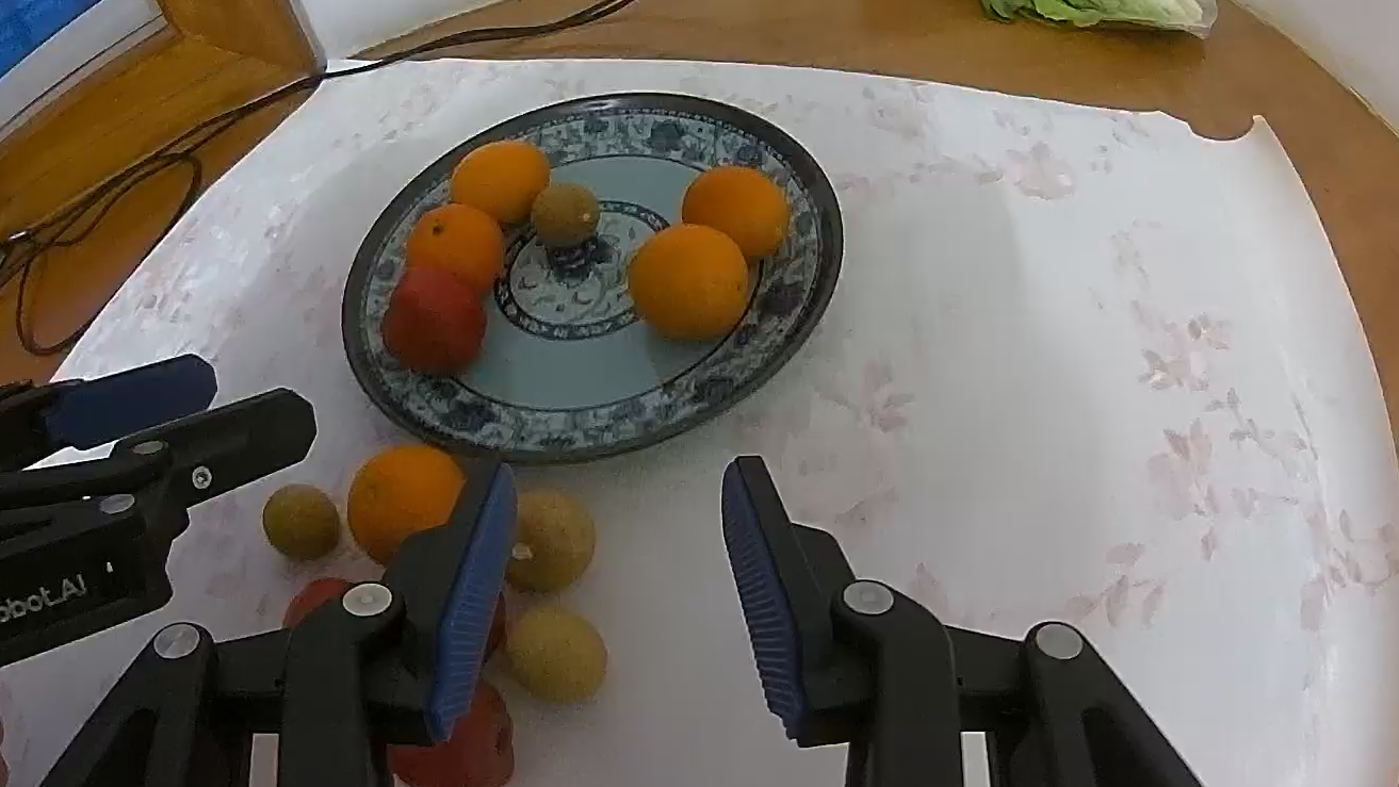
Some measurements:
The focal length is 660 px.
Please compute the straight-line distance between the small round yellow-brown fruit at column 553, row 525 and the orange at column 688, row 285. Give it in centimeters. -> 7.5
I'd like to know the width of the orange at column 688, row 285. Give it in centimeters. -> 3.5
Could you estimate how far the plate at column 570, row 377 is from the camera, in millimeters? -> 202
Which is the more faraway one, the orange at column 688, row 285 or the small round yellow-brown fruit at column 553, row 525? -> orange
